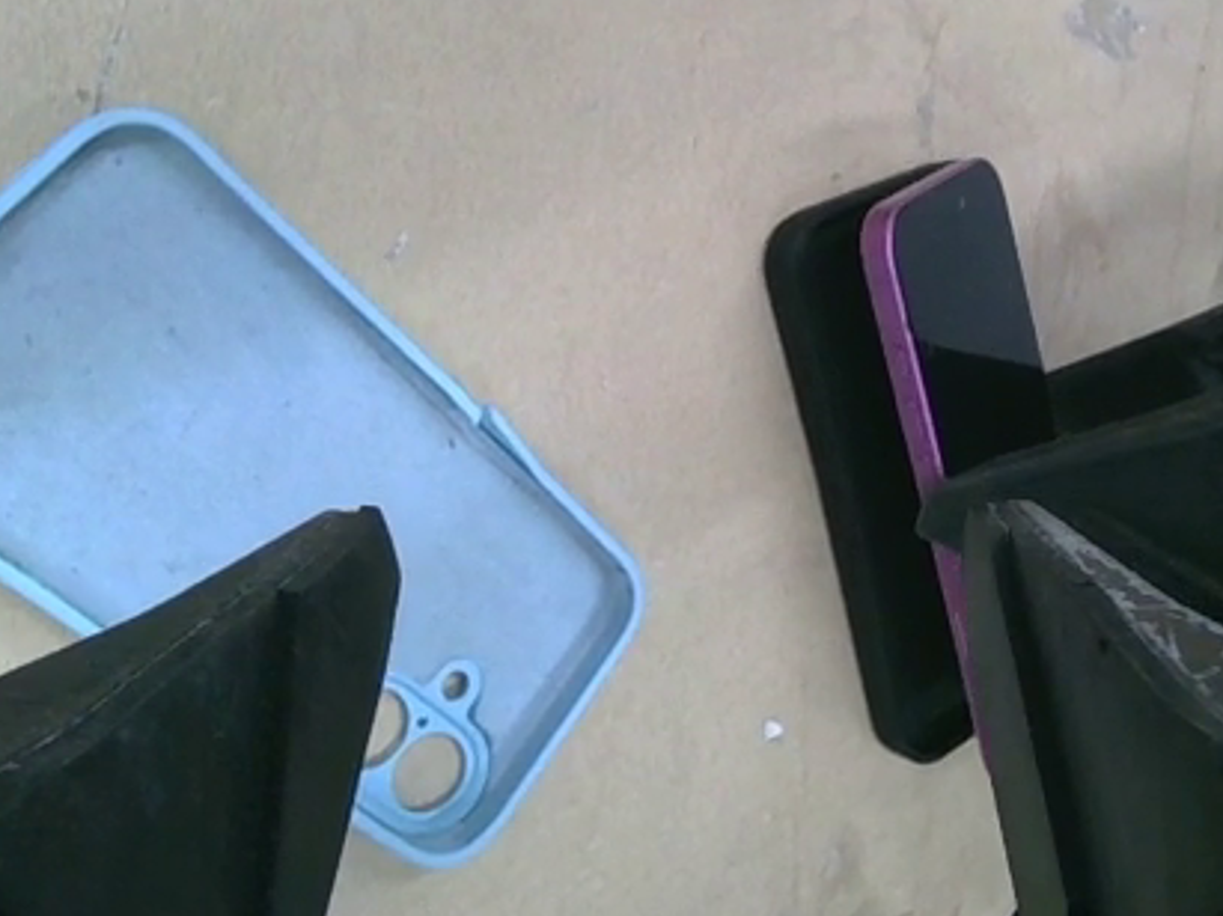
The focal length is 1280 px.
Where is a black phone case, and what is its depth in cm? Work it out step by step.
Pixel: (810, 257)
Edges: (849, 193), (884, 745)
Apparent size = √((884 - 849)² + (745 - 193)²) = 553 px
Physical size ≈ 14.5 cm
Distance from the camera = focal length · physical size / apparent size = 1280 · 14.5 / 553 = 33.6 cm
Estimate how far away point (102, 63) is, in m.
0.222
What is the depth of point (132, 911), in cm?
8.5
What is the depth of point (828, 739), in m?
0.329
